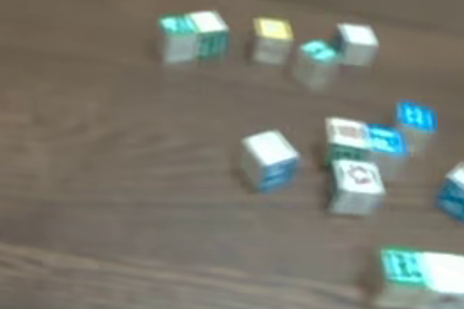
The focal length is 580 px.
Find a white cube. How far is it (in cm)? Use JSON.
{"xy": [359, 184], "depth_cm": 42.5}
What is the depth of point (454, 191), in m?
0.456
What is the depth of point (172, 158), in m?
0.447
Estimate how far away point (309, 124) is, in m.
0.508
